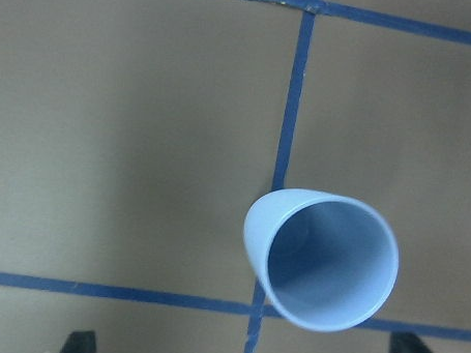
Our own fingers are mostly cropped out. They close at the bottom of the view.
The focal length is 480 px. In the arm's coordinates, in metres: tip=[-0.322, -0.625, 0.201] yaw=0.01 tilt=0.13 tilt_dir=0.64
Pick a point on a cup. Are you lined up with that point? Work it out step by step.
Cup: pixel (321, 249)
Spot straight below the gripper: (192, 237)
Error right in the image ≈ 0.090 m
Error up in the image ≈ -0.007 m
Image right, in the arm's axes = (cos(yaw), sin(yaw)) = (cos(0.01), sin(0.01)) = (1.000, 0.010)
Image up, in the arm's axes = (-sin(yaw), cos(yaw)) = (-0.010, 1.000)
Move = error right × image right + error up × image up = 0.090 × (1.000, 0.010) + (-0.007) × (-0.010, 1.000) = (0.090, -0.006) m
New position = tip + move = (-0.322, -0.625) + (0.090, -0.006) = (-0.232, -0.631) m
Length of the move = √(0.090² + (-0.006)²) = 0.090 m
Lined up (within 0.02 m)? 0.090 ≥ 0.02, so no
